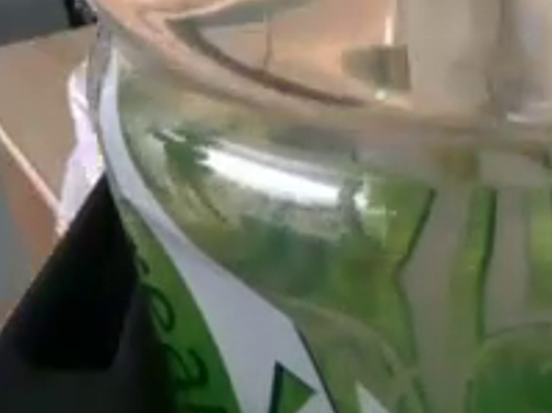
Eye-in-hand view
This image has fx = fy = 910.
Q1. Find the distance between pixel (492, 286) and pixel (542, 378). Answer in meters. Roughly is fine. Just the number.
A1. 0.01

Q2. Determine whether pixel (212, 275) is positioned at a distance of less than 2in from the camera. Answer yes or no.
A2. No.

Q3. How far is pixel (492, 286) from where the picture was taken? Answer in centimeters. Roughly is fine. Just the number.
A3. 7

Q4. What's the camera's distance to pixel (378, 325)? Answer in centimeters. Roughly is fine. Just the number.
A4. 7

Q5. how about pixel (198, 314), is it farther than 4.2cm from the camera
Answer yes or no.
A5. Yes.

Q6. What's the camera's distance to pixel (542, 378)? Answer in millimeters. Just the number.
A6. 76

